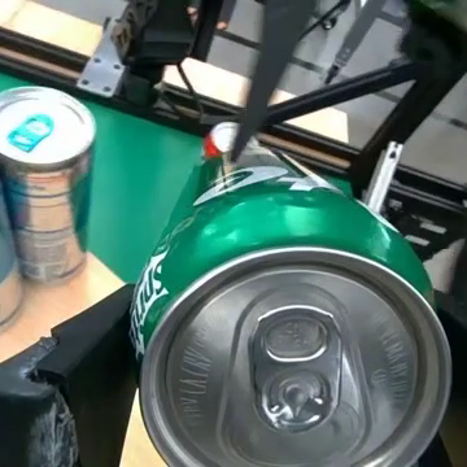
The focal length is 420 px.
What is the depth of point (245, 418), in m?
0.07
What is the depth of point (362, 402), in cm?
7.5
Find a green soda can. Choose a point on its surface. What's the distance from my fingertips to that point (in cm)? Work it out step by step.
Where the fingertips would meet: at (268, 311), depth ≈ 11.0 cm
Green soda can: at (287, 335), depth ≈ 7.2 cm
Forward = object depth − fingertip depth = 7.2 − 11.0 = -3.8 cm
Right of the fingertips ≈ 0.0 cm
Down from the fingertips ≈ -0.2 cm
Distance = √(forward² + right² + down²) = √((-3.8)² + 0.0² + (-0.2)²) = 3.8 cm
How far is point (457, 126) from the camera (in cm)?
248.5
